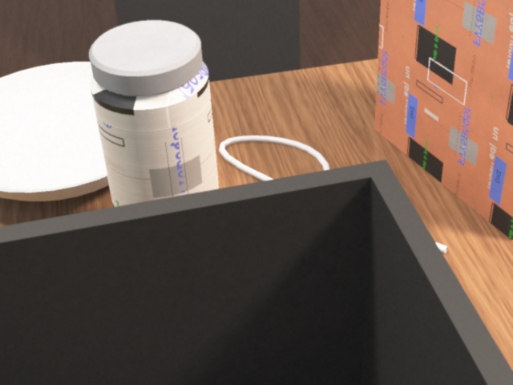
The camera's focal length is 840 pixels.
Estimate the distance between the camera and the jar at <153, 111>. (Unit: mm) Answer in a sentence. It's roughly 434 mm from the lens.
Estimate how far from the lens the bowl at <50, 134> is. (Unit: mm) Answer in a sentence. I'd estimate 652 mm.
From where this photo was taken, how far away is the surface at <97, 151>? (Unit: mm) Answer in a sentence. It's roughly 631 mm from the lens.
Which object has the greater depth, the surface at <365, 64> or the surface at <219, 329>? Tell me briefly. The surface at <365, 64>, I'd say.
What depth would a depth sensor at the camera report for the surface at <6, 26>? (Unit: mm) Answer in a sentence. It's 2244 mm away.
